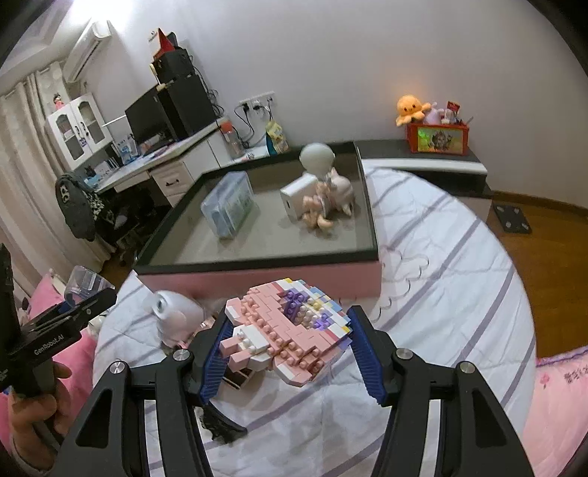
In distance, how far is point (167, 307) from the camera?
181mm

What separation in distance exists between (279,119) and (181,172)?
65.6 cm

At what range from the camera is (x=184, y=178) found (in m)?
1.09

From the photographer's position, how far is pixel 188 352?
69mm

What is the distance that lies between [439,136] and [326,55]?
2.305 ft

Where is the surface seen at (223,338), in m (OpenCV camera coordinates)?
(-0.029, 0.041, 0.086)

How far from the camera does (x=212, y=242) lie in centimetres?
30.9

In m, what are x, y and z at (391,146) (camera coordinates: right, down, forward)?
(0.512, -0.495, 1.080)

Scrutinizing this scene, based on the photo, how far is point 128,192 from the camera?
154.6 cm

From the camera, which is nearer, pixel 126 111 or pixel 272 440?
pixel 272 440

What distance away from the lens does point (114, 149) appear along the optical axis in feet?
5.60

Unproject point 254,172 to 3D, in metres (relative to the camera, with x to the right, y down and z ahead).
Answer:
(-0.066, -0.111, 0.375)

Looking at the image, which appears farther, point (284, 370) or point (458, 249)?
point (458, 249)

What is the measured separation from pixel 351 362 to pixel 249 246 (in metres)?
0.18

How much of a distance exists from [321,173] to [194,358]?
0.937ft

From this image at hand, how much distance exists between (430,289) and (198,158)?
4.081 ft

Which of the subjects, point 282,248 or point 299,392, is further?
point 282,248

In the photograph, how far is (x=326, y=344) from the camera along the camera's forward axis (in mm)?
83

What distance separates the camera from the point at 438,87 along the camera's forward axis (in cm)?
84.6

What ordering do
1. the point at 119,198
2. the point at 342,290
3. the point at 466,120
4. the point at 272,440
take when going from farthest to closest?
1. the point at 119,198
2. the point at 466,120
3. the point at 342,290
4. the point at 272,440

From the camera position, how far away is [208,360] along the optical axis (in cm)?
6.9

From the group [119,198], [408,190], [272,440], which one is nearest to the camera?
[272,440]
